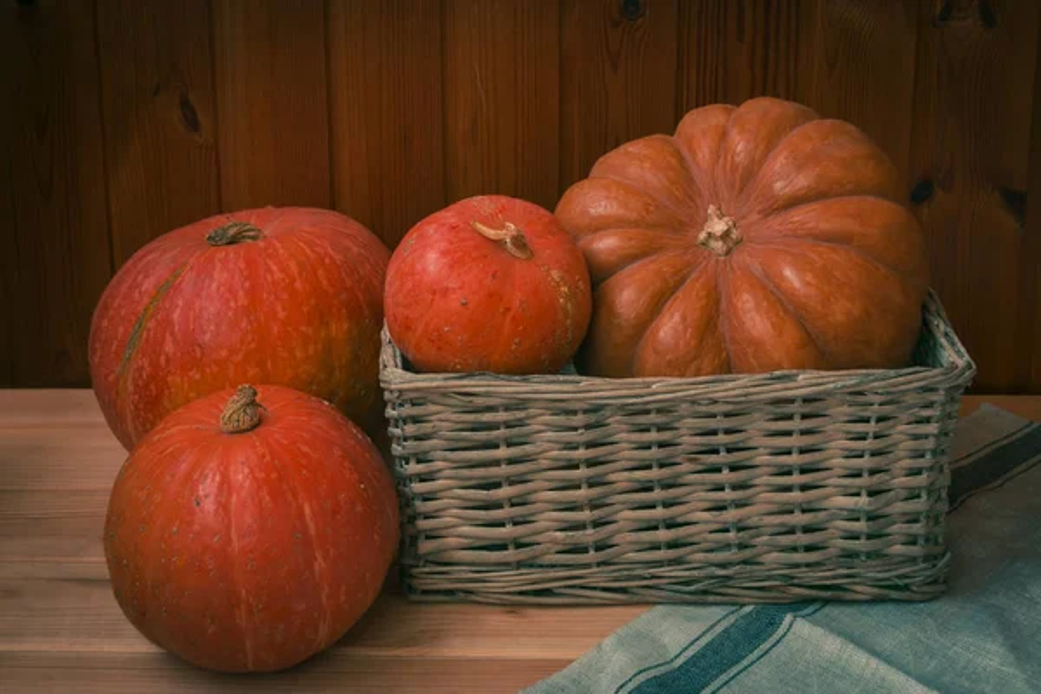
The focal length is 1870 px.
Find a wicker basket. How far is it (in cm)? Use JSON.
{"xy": [679, 481], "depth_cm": 127.2}
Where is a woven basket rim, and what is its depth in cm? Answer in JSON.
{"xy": [698, 387], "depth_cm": 123.6}
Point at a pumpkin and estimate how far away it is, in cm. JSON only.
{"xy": [746, 247], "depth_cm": 131.1}
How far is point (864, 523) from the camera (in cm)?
128.1
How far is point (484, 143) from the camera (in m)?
1.622
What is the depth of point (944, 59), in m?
1.579
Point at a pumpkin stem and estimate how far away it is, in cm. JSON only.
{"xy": [507, 236], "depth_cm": 127.3}
